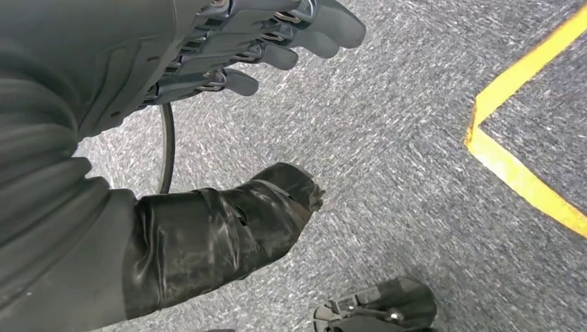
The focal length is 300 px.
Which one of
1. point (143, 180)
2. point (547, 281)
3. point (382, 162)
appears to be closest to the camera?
point (547, 281)

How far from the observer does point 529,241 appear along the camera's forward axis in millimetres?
275

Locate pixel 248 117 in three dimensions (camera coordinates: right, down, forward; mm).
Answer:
(-77, -78, 509)

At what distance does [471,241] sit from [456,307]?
67 mm

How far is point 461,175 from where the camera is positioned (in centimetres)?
31.6

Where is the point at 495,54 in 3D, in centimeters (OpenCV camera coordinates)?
(21.7, -11.8, 31.9)

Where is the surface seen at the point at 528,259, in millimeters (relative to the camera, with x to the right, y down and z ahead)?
(217, 89, 273)

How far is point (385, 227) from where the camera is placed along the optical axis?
350 millimetres

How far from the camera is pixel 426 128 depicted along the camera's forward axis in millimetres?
345

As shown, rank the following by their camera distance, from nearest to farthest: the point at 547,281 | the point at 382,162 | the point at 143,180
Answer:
1. the point at 547,281
2. the point at 382,162
3. the point at 143,180

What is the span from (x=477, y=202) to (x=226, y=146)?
1.264ft

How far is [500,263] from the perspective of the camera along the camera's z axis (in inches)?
11.19

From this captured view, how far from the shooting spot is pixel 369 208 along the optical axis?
365mm

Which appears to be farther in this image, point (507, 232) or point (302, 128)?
point (302, 128)

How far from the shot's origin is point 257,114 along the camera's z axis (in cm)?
49.9

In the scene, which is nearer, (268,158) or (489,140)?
(489,140)

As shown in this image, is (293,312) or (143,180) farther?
(143,180)

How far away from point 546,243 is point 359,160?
0.201m

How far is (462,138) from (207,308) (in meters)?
0.446

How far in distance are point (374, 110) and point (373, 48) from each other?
0.292ft

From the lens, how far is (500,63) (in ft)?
1.032

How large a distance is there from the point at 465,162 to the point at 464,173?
1.2 cm

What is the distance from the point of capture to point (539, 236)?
272 mm
